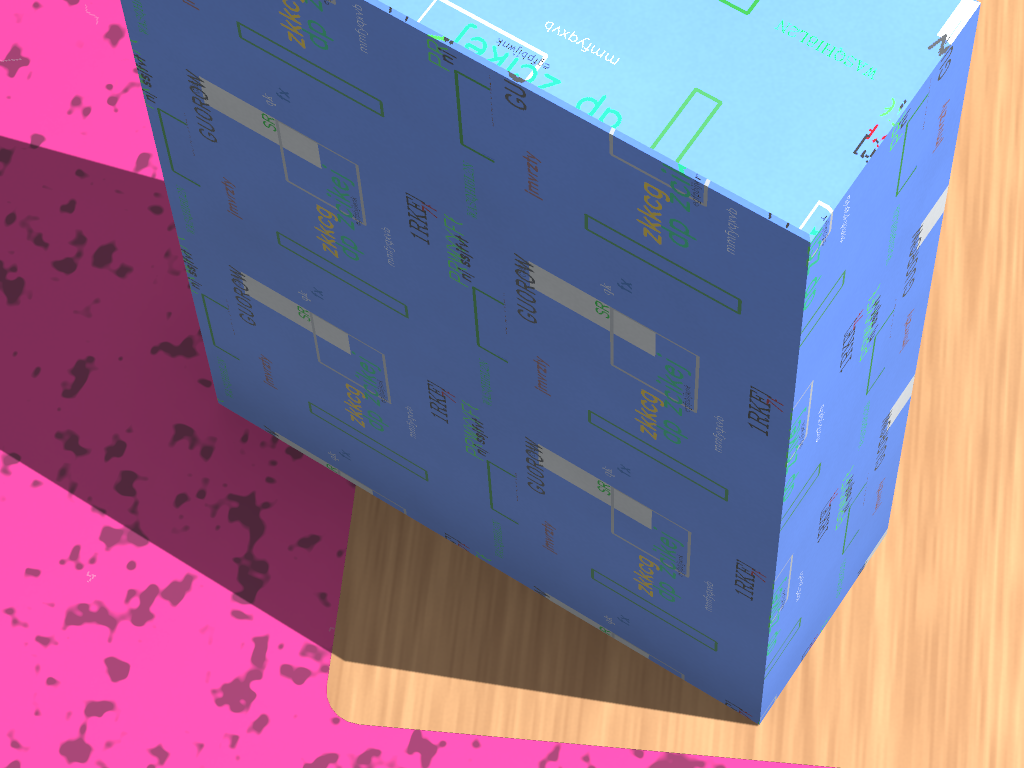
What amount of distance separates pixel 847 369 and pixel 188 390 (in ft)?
0.670

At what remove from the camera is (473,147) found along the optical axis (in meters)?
0.549

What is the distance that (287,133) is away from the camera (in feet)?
1.935

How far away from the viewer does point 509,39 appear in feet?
1.719

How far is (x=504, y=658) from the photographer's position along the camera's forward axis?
70.0cm

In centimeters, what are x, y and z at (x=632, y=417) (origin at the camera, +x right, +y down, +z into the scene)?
(2.3, 0.6, 60.0)

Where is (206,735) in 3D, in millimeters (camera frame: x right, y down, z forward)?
(-67, 77, 693)

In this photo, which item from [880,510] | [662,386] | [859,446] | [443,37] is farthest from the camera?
[880,510]

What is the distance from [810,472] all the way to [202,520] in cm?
17.4

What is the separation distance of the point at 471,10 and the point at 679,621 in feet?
0.609

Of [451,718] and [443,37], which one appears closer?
[443,37]

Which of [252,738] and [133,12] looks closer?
[133,12]

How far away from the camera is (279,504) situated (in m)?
0.719

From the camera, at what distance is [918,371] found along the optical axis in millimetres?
729

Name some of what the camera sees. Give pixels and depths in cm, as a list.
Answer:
- box (580,281): 56.6 cm

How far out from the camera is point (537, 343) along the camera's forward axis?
59.9 cm

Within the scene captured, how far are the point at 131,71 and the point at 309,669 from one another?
0.540 ft

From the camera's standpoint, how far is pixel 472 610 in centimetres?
70.5
